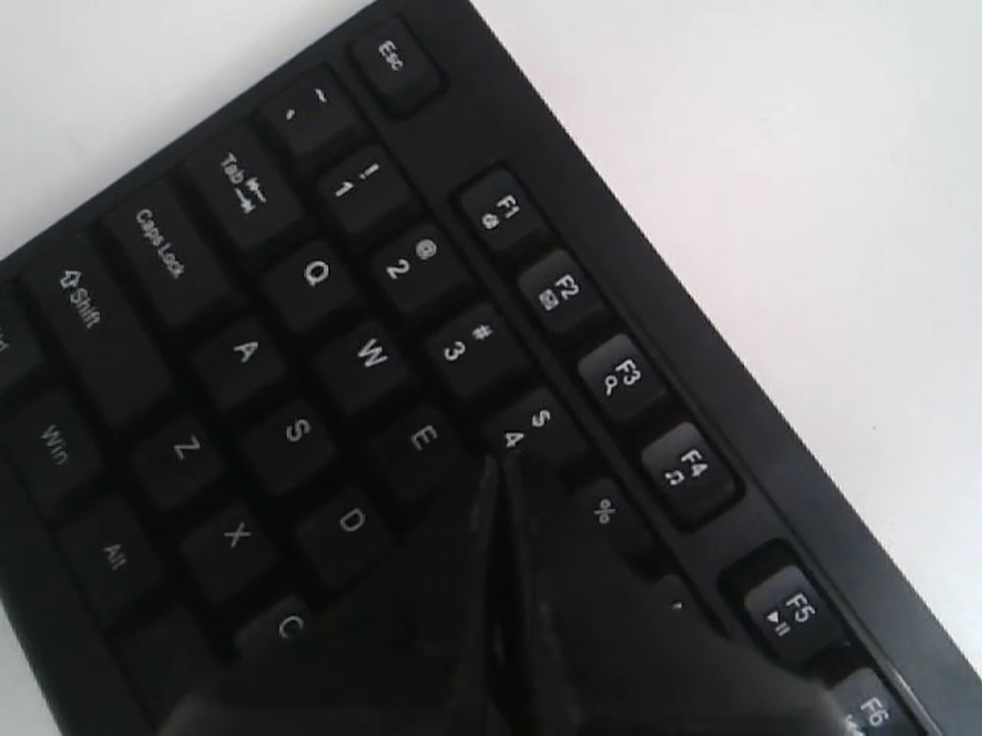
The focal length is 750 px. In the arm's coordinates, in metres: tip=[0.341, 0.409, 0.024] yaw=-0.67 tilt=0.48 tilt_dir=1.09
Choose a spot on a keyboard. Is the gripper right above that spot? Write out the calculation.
Keyboard: at (373, 282)
Spot straight below the gripper: (504, 535)
Error right in the image ≈ -0.026 m
Error up in the image ≈ 0.046 m
Image right, in the arm's axes = (cos(yaw), sin(yaw)) = (cos(-0.67), sin(-0.67)) = (0.784, -0.621)
Image up, in the arm's axes = (-sin(yaw), cos(yaw)) = (0.621, 0.784)
Move = error right · image right + error up · image up = -0.026 · (0.784, -0.621) + 0.046 · (0.621, 0.784) = (0.008, 0.052) m
Goal = tip + move = (0.341, 0.409) + (0.008, 0.052) = (0.349, 0.461) m
Length of the move = √(0.008² + 0.052²) = 0.053 m
Lined up (within 0.02 m)? 0.053 ≥ 0.02, so no
